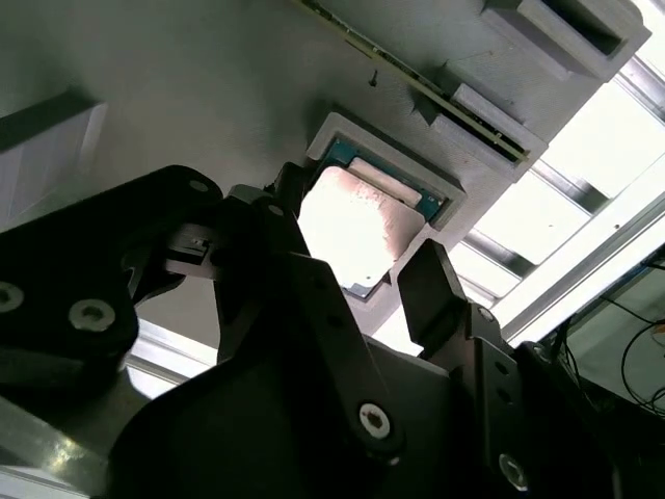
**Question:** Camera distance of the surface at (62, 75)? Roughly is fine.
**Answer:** 5 inches

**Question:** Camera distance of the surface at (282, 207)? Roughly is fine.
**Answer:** 5 inches

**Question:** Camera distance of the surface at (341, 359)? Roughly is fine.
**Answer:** 3 inches

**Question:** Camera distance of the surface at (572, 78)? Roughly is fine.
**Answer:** 5 inches

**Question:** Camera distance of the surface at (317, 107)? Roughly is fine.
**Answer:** 6 inches

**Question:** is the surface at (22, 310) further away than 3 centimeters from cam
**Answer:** yes

